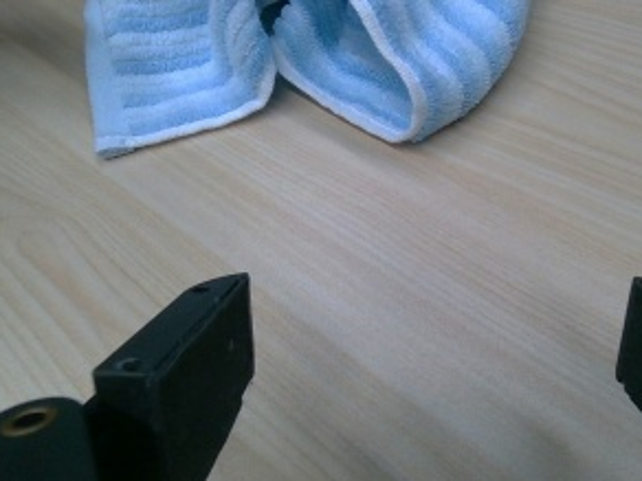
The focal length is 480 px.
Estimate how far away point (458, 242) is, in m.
0.157
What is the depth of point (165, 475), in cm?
6.4
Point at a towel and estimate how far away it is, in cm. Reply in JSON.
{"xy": [396, 60], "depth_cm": 16.6}
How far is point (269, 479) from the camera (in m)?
0.118
